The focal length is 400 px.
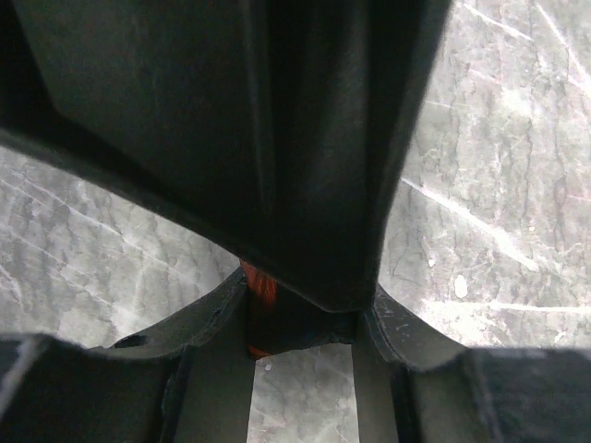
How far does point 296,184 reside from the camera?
0.07 meters

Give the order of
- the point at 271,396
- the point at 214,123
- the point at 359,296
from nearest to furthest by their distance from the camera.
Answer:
the point at 214,123
the point at 359,296
the point at 271,396

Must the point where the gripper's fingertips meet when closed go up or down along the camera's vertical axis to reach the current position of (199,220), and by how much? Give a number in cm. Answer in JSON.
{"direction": "up", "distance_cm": 1.9}

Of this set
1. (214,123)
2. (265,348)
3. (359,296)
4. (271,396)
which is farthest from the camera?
(271,396)

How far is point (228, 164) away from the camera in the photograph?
0.230 feet

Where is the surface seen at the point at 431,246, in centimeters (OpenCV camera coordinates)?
(5.4, 1.0, 15.5)

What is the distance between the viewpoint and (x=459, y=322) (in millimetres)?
155

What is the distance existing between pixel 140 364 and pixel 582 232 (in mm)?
173

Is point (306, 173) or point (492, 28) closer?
point (306, 173)

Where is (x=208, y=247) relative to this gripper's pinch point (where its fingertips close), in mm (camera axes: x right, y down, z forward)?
(-38, -8, 7)

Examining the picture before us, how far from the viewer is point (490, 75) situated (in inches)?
6.17

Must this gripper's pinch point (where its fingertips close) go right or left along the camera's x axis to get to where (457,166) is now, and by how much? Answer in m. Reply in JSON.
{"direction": "right", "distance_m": 0.060}

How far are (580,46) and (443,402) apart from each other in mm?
179

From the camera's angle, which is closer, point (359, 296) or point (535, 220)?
point (359, 296)

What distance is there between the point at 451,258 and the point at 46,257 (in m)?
0.16

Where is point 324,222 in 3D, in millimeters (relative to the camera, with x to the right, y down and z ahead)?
(6, 0, 80)

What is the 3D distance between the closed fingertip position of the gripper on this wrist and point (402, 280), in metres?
0.04

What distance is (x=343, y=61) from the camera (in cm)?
6.2

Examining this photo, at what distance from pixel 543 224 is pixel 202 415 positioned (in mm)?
148

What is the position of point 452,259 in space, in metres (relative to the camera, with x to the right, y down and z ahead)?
(0.063, 0.015, 0.155)

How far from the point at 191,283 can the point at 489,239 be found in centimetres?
11.9

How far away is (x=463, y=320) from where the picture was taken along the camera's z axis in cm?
15.5

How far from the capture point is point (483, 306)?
0.508ft

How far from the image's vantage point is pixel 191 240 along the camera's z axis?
0.16 metres

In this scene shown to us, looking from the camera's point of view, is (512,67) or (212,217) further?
(512,67)

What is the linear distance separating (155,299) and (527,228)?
0.15m

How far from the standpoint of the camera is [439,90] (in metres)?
0.16
